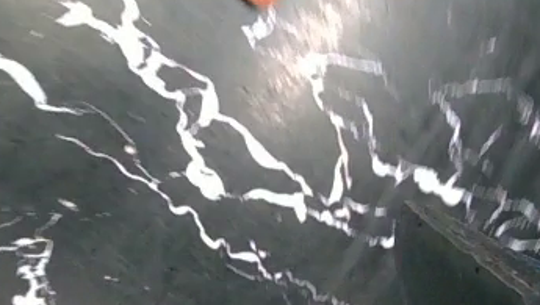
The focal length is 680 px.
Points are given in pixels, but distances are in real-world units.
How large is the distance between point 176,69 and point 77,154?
0.192 feet

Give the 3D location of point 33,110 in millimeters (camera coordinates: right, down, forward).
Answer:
(-105, -19, 290)

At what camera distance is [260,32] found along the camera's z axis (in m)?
0.311

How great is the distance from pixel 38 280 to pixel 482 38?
0.242 meters

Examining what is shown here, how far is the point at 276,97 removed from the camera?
31.8 centimetres

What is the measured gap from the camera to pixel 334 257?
339 millimetres

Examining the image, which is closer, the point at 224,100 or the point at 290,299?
the point at 224,100

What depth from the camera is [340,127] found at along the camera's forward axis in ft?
1.078

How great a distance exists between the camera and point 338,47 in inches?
12.67

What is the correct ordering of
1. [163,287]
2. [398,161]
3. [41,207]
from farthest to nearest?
1. [398,161]
2. [163,287]
3. [41,207]

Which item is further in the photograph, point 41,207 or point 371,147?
point 371,147

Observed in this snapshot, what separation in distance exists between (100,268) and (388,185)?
145mm

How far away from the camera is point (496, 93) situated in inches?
13.67

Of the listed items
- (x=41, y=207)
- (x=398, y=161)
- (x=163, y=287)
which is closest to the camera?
(x=41, y=207)

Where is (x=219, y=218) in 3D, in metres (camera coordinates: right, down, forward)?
(-0.024, 0.031, 0.321)

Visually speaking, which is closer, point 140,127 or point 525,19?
point 140,127

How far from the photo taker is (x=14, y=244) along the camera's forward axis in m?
0.298

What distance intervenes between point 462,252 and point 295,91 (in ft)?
0.685

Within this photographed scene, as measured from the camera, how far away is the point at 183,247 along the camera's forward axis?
0.318m

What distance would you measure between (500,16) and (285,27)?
0.356 feet

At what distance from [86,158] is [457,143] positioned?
18.1 cm

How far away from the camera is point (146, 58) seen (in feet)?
0.983

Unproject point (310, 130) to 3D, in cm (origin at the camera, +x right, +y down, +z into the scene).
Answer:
(1.8, -1.1, 32.5)
